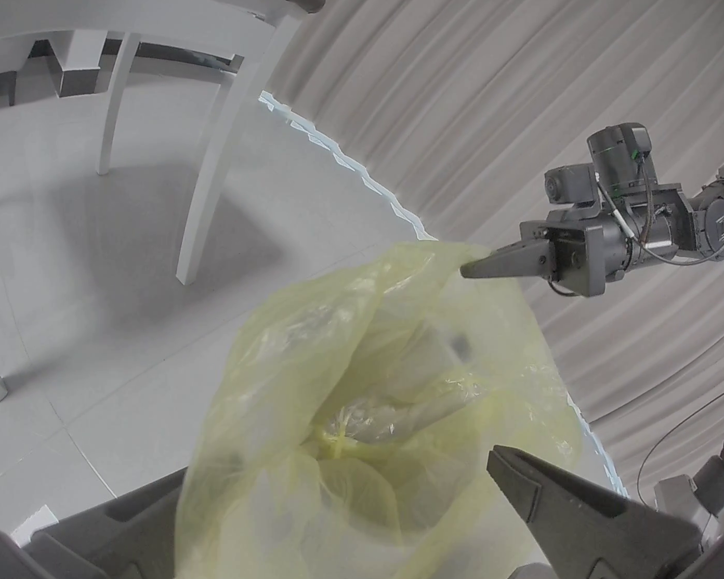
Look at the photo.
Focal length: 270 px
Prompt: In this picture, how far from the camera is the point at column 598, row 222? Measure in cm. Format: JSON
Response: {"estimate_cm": 15.3}

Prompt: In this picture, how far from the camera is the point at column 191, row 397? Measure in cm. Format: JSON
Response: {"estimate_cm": 30.5}

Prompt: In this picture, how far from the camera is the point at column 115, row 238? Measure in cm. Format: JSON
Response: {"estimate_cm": 36.8}

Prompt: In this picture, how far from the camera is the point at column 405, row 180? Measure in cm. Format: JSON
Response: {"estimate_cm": 139.4}

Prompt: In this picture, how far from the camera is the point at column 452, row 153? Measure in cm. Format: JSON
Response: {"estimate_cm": 121.9}

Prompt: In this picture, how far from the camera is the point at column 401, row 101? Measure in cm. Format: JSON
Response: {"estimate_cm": 125.4}

